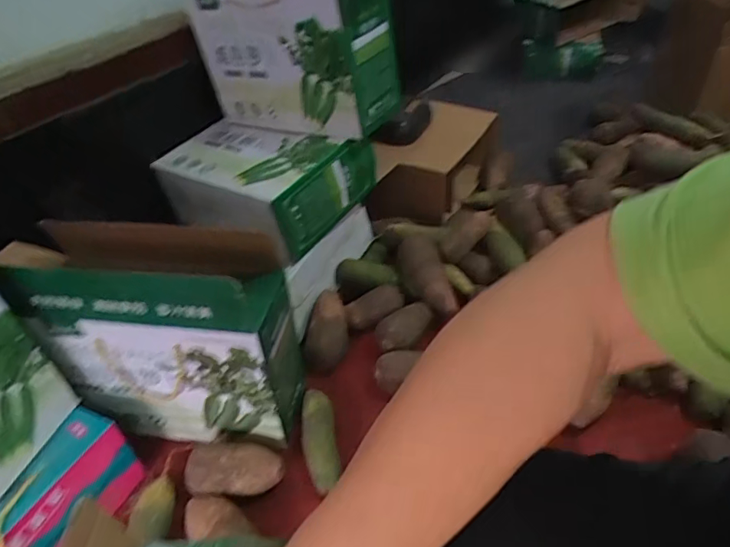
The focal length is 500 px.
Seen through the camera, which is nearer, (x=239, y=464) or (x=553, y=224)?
(x=239, y=464)

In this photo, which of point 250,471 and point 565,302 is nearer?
point 565,302

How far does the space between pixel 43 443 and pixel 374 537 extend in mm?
666

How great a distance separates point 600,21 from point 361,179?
56.23 inches

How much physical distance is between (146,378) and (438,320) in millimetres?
500

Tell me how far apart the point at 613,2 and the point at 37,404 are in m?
2.21

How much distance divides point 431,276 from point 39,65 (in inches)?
39.77

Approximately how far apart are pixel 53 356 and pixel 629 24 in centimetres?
221.5

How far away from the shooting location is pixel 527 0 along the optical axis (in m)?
1.78

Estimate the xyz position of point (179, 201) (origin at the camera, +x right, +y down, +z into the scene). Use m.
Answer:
(-0.379, -0.146, 1.023)

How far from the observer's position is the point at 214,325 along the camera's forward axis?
0.64 metres

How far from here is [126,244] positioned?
72.6cm

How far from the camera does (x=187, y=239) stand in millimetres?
717

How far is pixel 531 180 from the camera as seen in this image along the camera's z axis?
1.55 metres

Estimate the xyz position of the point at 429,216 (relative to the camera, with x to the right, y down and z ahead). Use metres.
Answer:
(0.170, -0.150, 1.318)

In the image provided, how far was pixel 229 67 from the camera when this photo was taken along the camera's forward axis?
98.6 cm

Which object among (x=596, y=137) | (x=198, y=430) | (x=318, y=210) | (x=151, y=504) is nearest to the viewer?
(x=151, y=504)

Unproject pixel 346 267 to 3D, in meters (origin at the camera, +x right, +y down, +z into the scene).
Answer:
(-0.038, -0.012, 1.024)

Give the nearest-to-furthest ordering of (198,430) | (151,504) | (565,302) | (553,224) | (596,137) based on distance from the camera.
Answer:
(565,302)
(151,504)
(198,430)
(553,224)
(596,137)

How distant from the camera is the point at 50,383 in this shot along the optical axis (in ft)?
2.31

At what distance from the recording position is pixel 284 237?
0.90m

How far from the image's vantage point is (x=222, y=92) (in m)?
1.03

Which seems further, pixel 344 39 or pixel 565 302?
pixel 344 39
